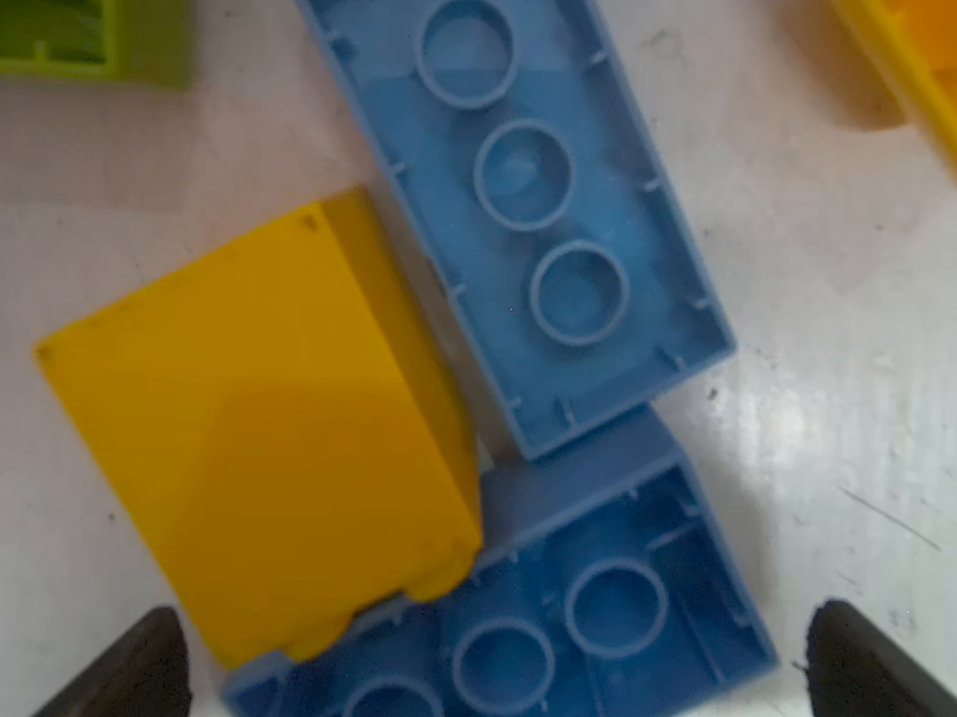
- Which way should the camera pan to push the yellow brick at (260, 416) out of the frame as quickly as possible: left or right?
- Right.
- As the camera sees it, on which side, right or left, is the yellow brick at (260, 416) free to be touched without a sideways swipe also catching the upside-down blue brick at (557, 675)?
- Left.
